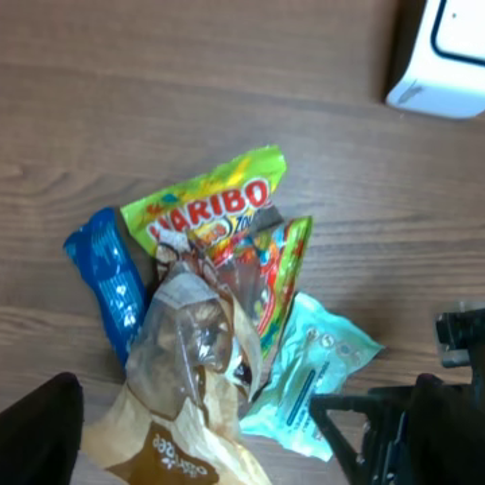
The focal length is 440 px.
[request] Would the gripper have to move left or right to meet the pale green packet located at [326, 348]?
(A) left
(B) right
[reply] (B) right
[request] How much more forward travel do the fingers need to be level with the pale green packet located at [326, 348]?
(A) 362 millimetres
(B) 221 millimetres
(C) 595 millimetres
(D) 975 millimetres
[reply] (B) 221 millimetres
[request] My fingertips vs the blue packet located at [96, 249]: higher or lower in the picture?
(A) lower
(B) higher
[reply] (A) lower
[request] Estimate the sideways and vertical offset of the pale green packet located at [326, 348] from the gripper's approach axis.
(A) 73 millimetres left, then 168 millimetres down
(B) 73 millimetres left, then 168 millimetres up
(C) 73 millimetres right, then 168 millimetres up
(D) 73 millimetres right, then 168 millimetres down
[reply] (D) 73 millimetres right, then 168 millimetres down
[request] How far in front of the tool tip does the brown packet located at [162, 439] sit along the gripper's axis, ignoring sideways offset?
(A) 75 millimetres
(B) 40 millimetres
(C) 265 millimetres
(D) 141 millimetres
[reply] (D) 141 millimetres
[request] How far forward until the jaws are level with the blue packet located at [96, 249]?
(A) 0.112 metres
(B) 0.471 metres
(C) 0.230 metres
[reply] (C) 0.230 metres
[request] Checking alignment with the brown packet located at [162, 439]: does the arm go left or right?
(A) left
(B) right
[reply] (A) left
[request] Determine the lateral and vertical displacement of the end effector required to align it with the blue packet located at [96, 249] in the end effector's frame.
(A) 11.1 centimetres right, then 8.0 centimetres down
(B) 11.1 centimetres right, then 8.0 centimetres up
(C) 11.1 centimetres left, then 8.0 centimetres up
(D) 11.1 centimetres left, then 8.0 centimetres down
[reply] (D) 11.1 centimetres left, then 8.0 centimetres down
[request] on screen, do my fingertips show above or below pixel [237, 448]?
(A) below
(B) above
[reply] (B) above
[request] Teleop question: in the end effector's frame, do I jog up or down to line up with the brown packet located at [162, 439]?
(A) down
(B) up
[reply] (A) down
